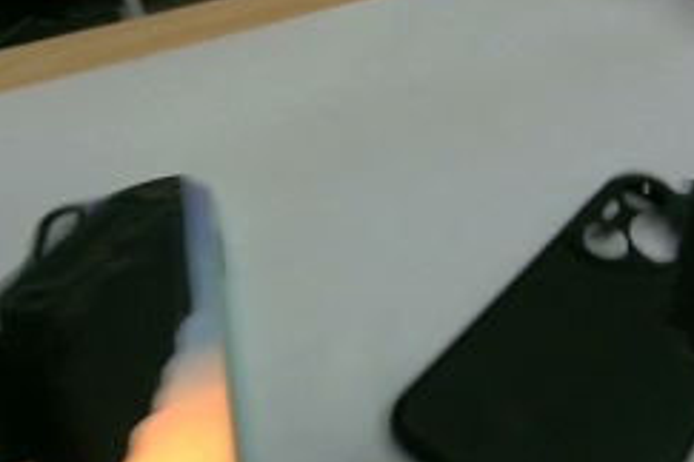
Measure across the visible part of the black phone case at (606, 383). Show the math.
Actual size: about 7.5 cm
Edge pixels: (507, 290), (683, 456)
Apparent size = sqrt((683 - 507)^2 + (456 - 290)^2) = 242 px
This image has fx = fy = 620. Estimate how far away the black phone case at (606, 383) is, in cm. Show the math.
Depth = focal length * actual size / apparent size = 620 * 7.5 / 242 = 19.2 cm
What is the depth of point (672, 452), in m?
0.183
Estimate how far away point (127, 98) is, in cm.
33.9
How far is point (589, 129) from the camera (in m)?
0.319
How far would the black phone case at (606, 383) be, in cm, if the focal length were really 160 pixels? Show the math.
Depth = focal length * actual size / apparent size = 160 * 7.5 / 242 = 5.0 cm
